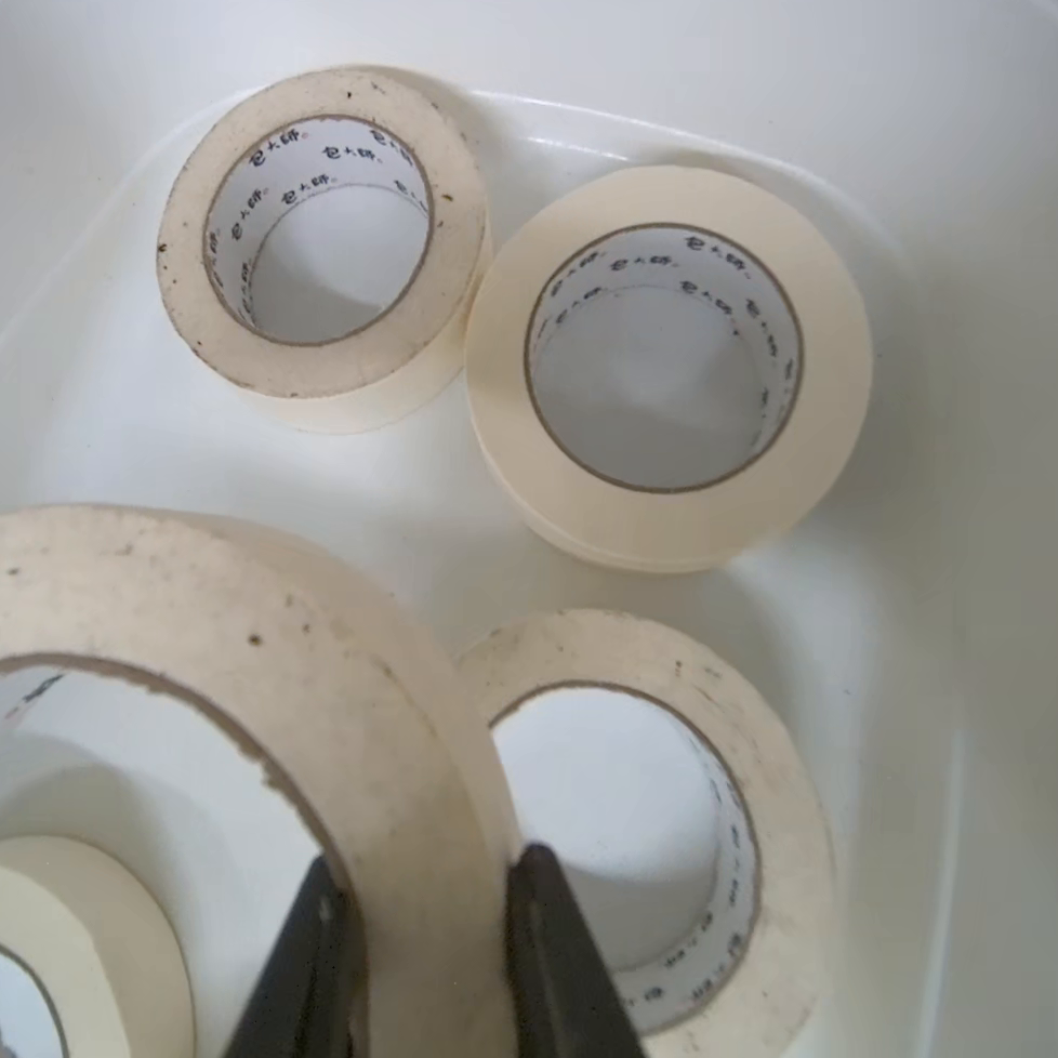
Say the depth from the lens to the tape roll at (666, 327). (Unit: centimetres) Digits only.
25.5
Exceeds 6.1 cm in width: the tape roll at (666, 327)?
yep
